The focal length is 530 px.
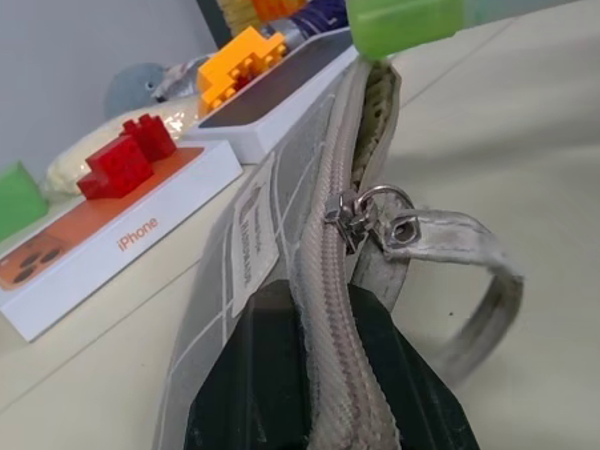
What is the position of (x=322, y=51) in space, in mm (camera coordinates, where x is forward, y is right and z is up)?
(434, 17, 140)

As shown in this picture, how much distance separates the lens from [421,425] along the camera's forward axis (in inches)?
2.42

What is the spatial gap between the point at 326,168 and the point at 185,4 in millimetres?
877

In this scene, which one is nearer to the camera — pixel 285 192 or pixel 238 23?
pixel 285 192

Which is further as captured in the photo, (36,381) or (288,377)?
(36,381)

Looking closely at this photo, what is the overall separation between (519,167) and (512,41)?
16.4 centimetres

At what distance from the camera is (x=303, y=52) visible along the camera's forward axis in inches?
17.90

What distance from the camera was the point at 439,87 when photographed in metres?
0.34

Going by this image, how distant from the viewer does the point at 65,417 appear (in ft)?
0.68

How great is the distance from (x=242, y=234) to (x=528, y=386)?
0.09m

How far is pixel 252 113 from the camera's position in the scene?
37.4 cm

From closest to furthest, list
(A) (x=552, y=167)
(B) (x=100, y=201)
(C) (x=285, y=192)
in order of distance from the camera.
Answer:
1. (C) (x=285, y=192)
2. (A) (x=552, y=167)
3. (B) (x=100, y=201)

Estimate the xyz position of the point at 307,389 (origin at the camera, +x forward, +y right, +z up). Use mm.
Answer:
(65, 1, -21)

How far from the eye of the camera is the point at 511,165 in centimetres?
23.3

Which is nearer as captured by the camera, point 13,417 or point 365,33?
point 365,33

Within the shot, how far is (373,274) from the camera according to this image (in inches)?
3.53

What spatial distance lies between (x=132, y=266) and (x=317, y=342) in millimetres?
262

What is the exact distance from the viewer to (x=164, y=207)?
0.33 metres

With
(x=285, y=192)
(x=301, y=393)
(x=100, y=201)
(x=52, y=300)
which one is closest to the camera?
(x=301, y=393)

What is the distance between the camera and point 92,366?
23.3 cm

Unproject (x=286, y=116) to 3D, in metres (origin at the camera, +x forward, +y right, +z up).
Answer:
(0.363, -0.010, 0.074)

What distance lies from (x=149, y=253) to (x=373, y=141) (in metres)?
0.21

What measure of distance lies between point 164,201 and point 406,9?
20.2 cm
